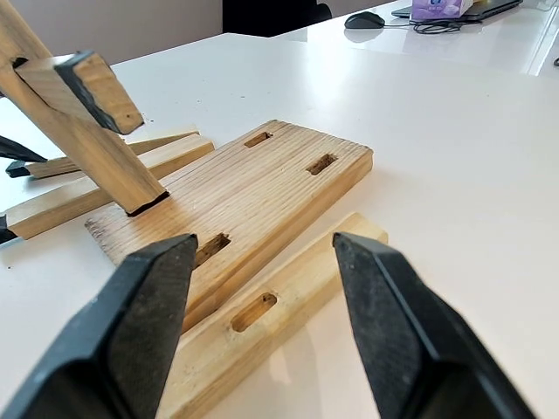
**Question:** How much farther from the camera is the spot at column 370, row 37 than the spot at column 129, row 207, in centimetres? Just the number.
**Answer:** 40.7

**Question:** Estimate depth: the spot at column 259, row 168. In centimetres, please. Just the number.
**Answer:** 23.6

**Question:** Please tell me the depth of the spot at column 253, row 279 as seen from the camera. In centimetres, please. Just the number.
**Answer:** 17.9

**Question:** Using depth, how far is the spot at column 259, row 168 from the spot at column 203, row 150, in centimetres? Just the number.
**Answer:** 9.4

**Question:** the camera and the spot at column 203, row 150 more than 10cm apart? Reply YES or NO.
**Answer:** YES.

